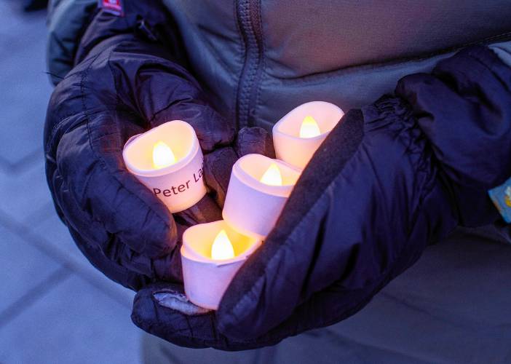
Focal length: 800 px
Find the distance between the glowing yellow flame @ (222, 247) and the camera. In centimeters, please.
36.5 cm

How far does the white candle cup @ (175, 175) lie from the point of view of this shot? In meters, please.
0.369 m

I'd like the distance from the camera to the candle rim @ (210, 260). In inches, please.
13.6 in

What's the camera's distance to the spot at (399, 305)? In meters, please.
0.402 m

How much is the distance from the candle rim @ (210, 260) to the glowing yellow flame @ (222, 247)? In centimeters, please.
2.1 cm

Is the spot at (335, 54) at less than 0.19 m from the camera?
no

